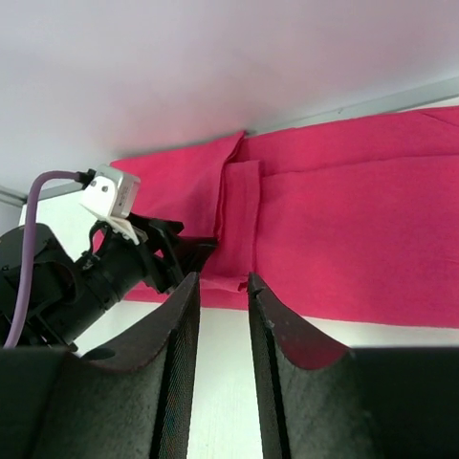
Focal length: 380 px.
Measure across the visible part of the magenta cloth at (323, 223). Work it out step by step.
Actual size ≈ 24.2 cm
Edges: (323, 124), (323, 317)
Size in pixels = 317 - 124 = 193 px
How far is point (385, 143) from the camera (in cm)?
43.2
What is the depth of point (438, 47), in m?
0.390
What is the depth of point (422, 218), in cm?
38.5
